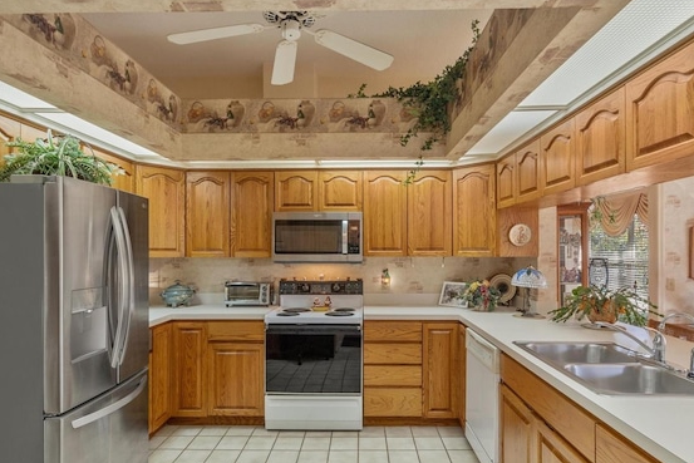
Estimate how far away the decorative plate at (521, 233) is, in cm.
334.4
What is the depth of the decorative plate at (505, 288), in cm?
366.2
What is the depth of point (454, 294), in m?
3.672
